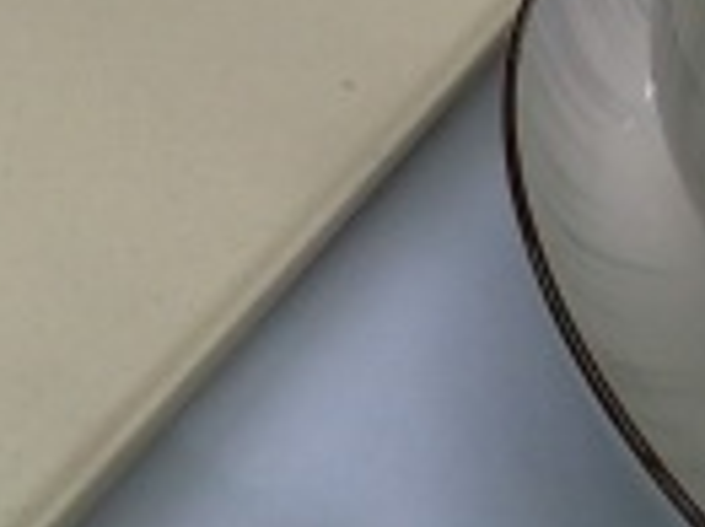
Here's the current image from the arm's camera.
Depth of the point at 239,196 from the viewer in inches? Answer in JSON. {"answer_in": 7.1}
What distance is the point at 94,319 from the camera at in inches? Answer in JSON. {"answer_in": 6.5}
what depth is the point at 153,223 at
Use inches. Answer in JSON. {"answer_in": 6.9}
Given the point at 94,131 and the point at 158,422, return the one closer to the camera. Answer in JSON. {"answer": "point at 158,422"}
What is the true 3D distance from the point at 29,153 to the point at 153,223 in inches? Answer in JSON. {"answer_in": 1.0}
